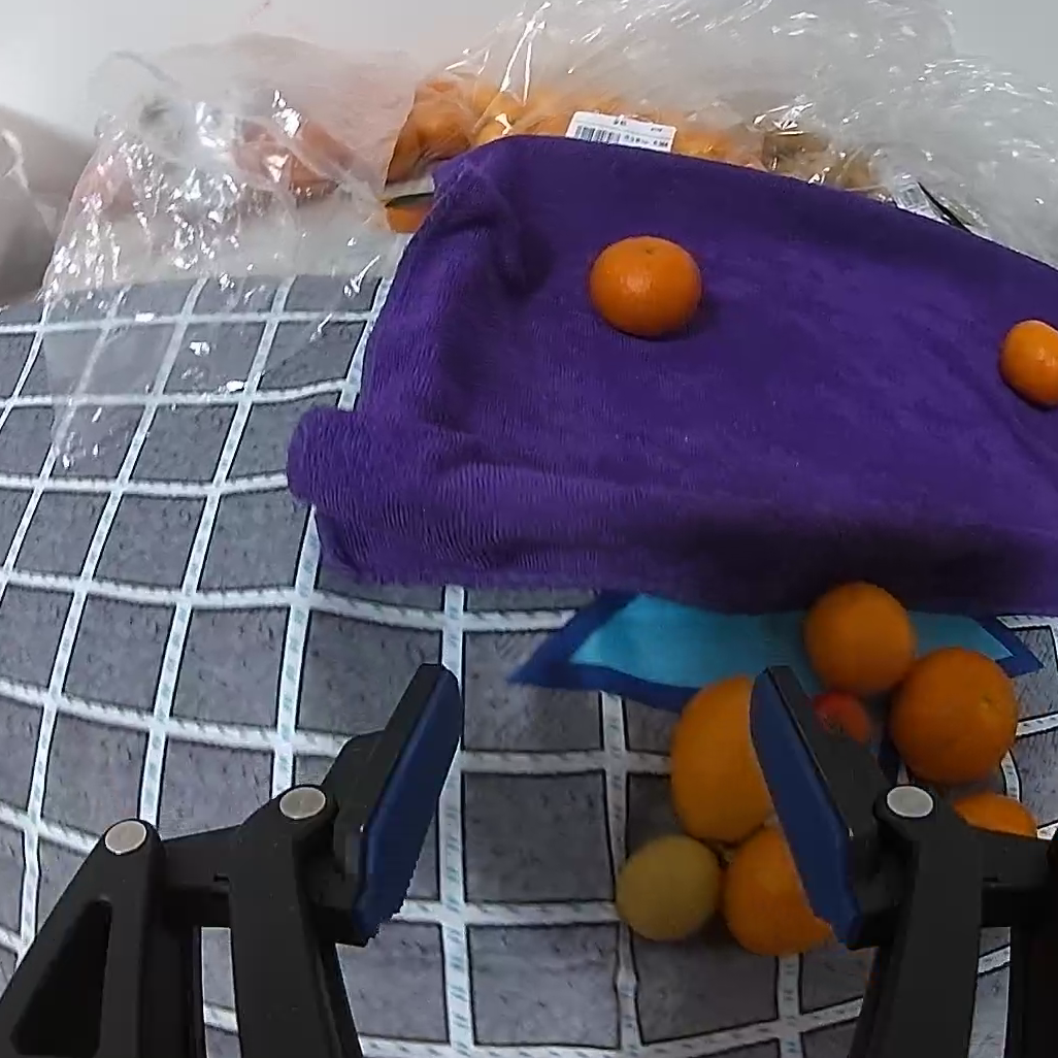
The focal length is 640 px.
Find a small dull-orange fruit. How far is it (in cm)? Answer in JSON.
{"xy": [641, 283], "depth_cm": 21.5}
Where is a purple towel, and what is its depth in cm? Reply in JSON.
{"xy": [830, 427], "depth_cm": 22.2}
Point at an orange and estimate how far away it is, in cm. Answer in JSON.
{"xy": [951, 720], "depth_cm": 14.4}
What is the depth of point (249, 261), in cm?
22.2
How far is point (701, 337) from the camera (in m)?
0.24
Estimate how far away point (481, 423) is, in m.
0.18
